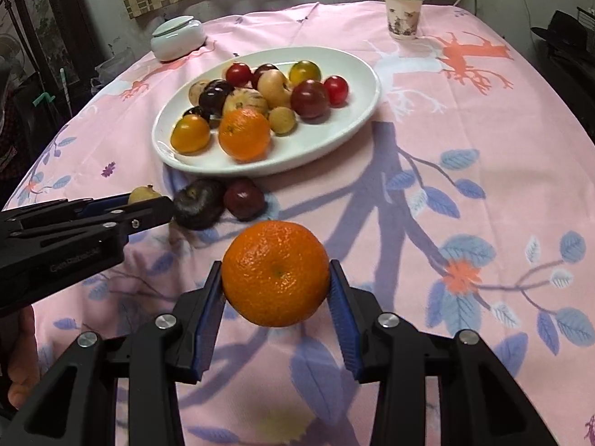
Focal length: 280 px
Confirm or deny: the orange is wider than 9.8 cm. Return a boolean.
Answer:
false
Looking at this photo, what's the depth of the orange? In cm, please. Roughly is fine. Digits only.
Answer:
10
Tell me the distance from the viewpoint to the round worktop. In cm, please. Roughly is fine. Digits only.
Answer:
22
